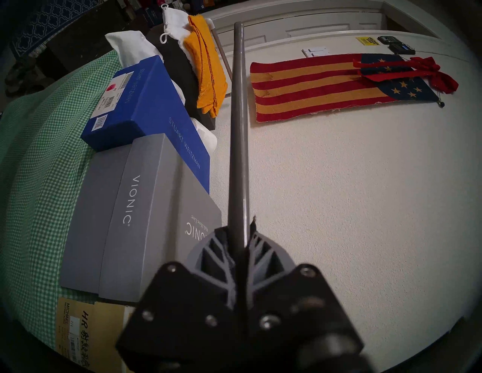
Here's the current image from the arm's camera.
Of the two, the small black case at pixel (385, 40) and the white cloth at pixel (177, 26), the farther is the small black case.
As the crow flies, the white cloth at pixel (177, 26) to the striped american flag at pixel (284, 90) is 45.7 cm.
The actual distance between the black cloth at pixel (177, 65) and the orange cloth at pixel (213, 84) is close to 11.6 cm.
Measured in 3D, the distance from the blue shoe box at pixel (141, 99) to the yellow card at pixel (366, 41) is 113.8 cm.
